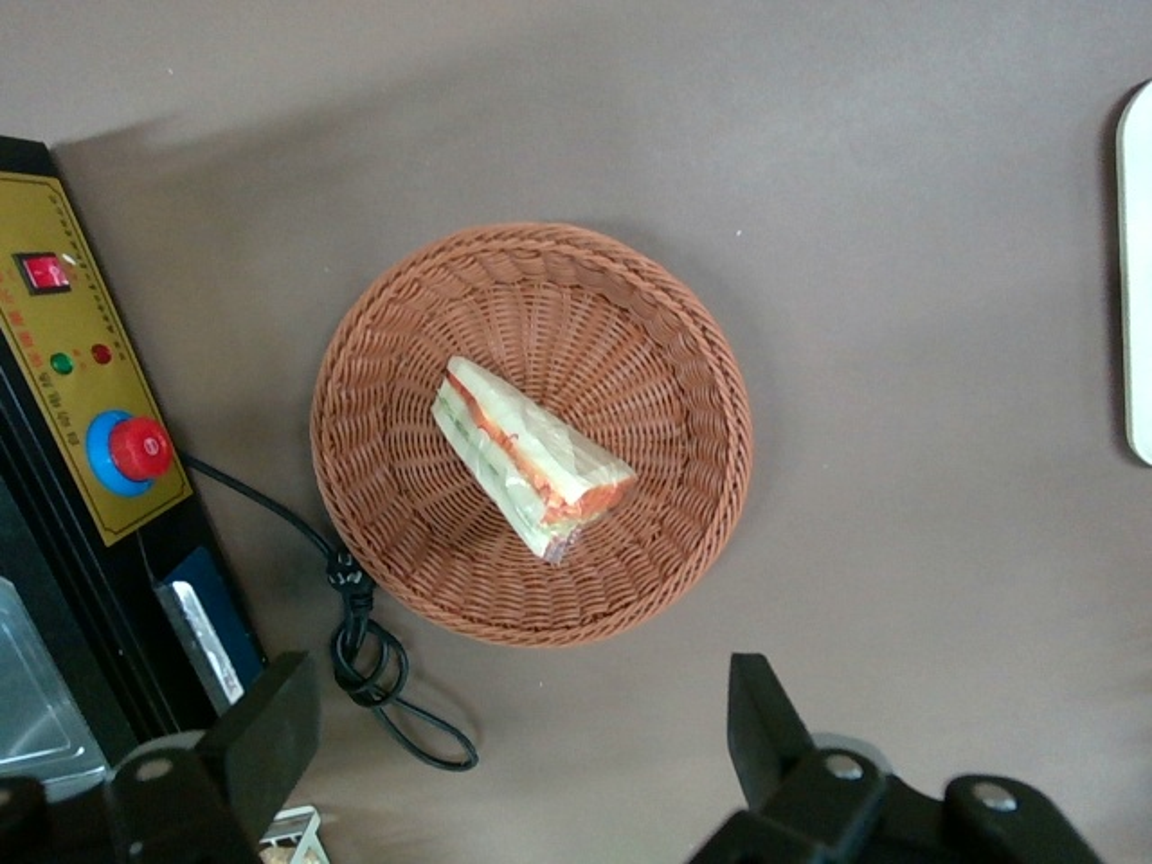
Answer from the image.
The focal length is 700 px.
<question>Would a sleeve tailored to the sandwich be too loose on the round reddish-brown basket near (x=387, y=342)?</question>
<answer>no</answer>
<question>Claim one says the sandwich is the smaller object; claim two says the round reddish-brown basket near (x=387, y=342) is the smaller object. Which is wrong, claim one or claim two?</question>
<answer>claim two</answer>
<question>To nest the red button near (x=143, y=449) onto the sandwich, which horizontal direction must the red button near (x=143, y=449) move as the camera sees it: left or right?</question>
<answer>right</answer>
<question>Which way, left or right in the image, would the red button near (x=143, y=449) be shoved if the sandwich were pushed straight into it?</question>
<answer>left</answer>
